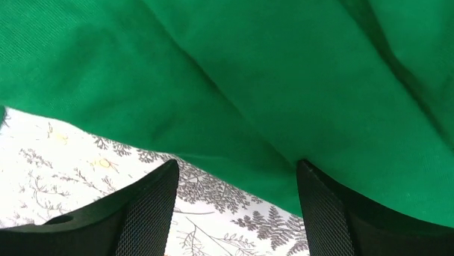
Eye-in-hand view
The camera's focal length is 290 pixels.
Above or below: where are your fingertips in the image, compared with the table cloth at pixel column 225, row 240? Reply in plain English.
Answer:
In the image, the fingertips are above the table cloth at pixel column 225, row 240.
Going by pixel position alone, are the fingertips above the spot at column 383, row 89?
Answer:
No.
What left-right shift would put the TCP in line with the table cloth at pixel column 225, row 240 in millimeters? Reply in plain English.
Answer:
9 mm to the left.
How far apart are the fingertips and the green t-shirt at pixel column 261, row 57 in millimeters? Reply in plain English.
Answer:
I estimate 62 mm.
